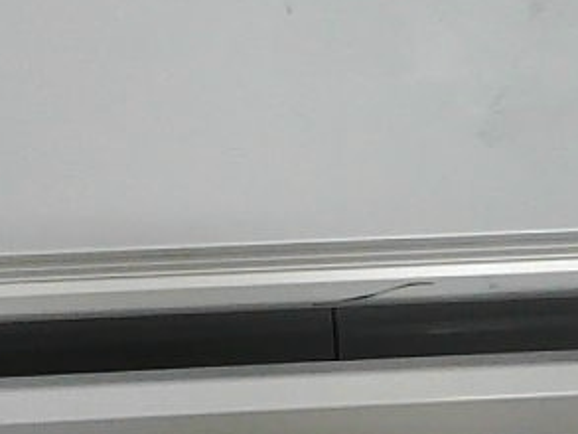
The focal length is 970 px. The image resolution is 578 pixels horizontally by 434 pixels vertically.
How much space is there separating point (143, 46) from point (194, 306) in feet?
0.238

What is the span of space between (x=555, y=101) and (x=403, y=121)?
3.7 centimetres

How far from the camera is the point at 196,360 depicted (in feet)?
0.937

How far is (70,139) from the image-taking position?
0.786 feet

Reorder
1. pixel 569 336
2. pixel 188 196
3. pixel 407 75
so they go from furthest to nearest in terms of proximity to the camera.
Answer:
pixel 569 336 → pixel 188 196 → pixel 407 75

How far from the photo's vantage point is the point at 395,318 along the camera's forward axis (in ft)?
0.883

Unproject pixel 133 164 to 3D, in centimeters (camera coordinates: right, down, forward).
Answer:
(-3.7, -1.2, 24.3)

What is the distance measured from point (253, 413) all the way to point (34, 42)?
119 millimetres

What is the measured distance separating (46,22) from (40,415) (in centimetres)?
11.8

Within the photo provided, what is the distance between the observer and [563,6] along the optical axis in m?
0.214

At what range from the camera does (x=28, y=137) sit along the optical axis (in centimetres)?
24.0

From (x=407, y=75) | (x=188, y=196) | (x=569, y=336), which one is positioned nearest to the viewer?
(x=407, y=75)

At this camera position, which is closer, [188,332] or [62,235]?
[62,235]

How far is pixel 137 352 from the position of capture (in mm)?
283

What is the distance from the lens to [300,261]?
0.256 meters

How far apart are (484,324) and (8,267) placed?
0.128 meters

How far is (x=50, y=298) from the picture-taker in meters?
0.262

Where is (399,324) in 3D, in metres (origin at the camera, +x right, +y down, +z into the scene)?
(0.031, 0.030, 0.272)

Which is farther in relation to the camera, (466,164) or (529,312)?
(529,312)

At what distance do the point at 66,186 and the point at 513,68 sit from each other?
0.112 meters

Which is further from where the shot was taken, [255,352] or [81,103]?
[255,352]

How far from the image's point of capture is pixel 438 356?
28.4cm

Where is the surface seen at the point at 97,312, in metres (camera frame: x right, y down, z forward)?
(-0.050, 0.026, 0.266)
